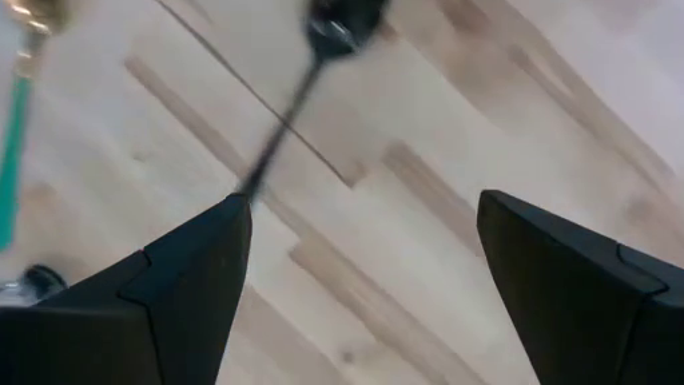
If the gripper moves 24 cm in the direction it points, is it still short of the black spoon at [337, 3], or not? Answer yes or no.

No

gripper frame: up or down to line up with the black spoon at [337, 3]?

Up

